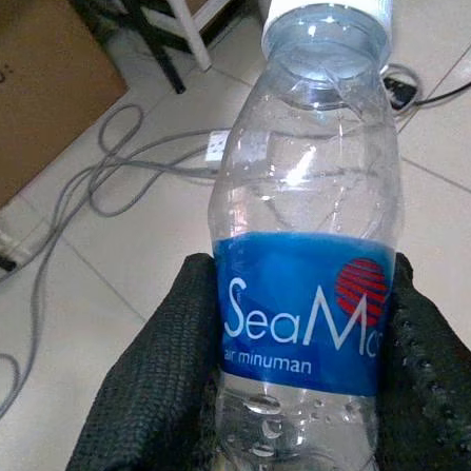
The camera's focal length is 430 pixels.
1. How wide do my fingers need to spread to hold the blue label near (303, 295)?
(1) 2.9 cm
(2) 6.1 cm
1
